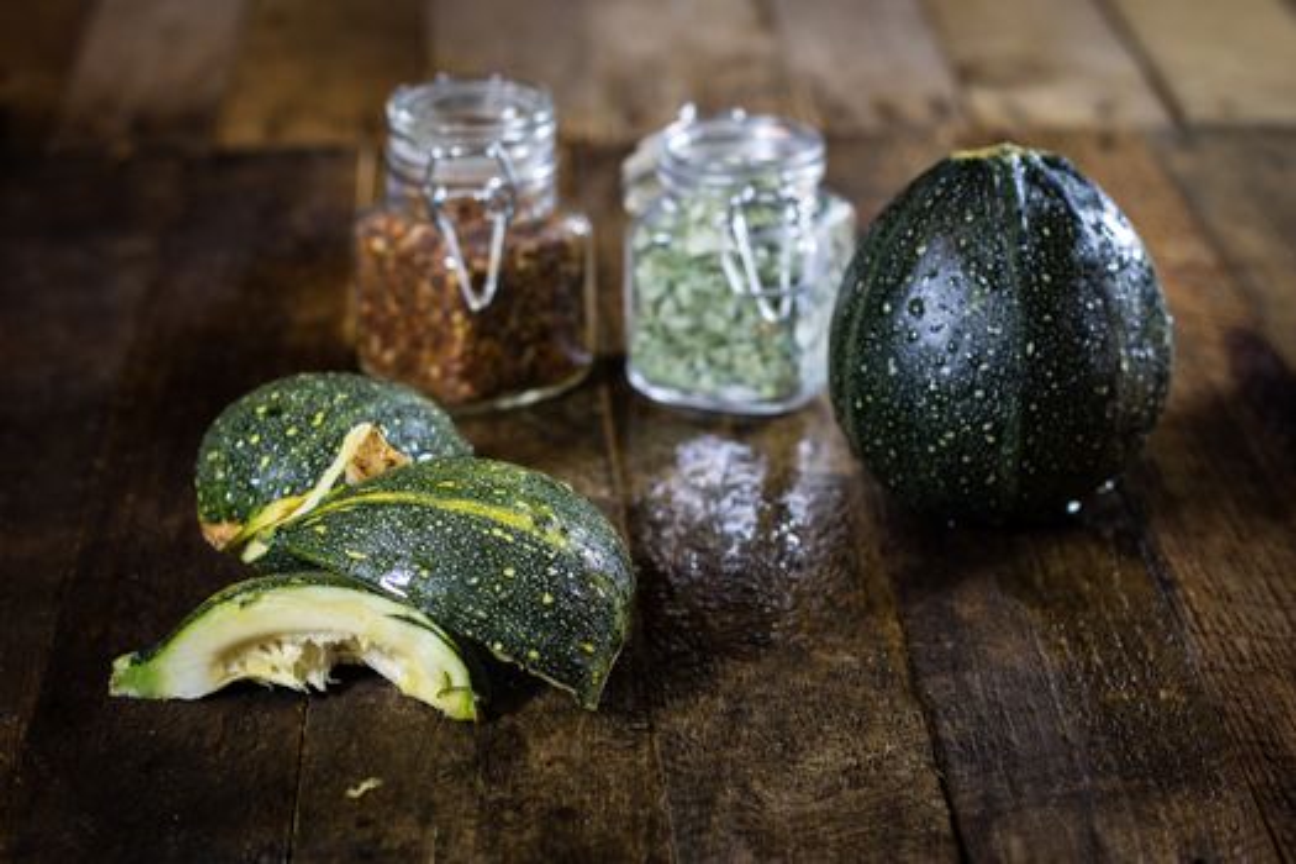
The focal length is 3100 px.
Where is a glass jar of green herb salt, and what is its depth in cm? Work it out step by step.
Position in the image: (731, 262)
Endpoints: (729, 411), (736, 112)
Span in pixels = √((736 - 729)² + (411 - 112)²) = 299 px
True span ≈ 8.8 cm
Distance = focal length · true span / span in pixels = 3100 · 8.8 / 299 = 91.2 cm
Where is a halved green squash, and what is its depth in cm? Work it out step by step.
Position in the image: (485, 561)
Endpoints: (319, 502), (628, 615)
Span in pixels = √((628 - 319)² + (615 - 502)²) = 329 px
True span ≈ 8.1 cm
Distance = focal length · true span / span in pixels = 3100 · 8.1 / 329 = 76.3 cm
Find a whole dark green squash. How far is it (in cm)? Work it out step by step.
Position in the image: (998, 341)
Endpoints: (968, 514), (1033, 154)
Span in pixels = √((1033 - 968)² + (514 - 154)²) = 366 px
True span ≈ 9.8 cm
Distance = focal length · true span / span in pixels = 3100 · 9.8 / 366 = 83.0 cm
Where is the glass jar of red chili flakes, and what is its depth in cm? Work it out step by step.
Position in the image: (475, 250)
Endpoints: (462, 80), (485, 406)
Span in pixels = √((485 - 462)² + (406 - 80)²) = 327 px
True span ≈ 9.7 cm
Distance = focal length · true span / span in pixels = 3100 · 9.7 / 327 = 92.0 cm
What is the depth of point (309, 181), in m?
1.105
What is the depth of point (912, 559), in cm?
85.1
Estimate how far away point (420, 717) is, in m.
0.779
